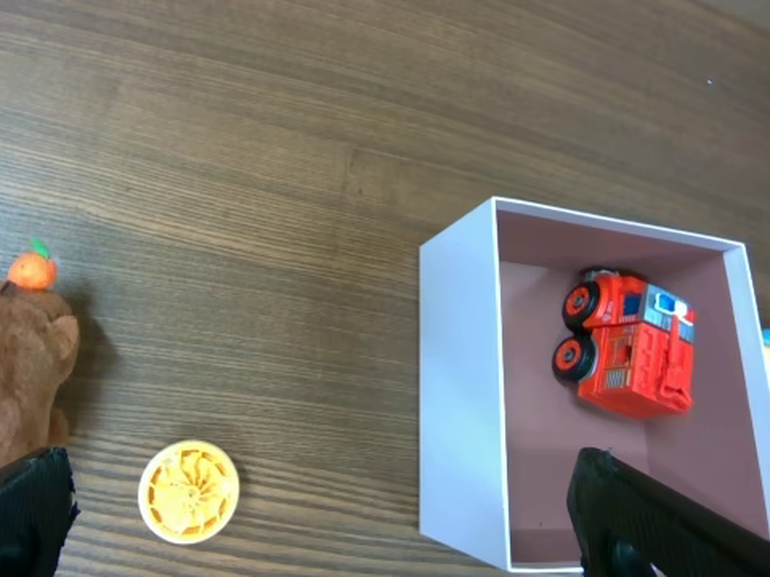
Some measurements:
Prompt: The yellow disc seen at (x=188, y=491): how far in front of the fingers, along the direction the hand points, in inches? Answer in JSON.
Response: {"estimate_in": 4.9}

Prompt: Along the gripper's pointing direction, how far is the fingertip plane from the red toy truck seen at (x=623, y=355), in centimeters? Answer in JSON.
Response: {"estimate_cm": 21.7}

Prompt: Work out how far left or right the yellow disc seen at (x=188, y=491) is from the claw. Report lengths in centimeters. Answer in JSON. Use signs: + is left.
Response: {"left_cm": 7.0}

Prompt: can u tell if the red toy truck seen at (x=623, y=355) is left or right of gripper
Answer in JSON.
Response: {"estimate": "right"}

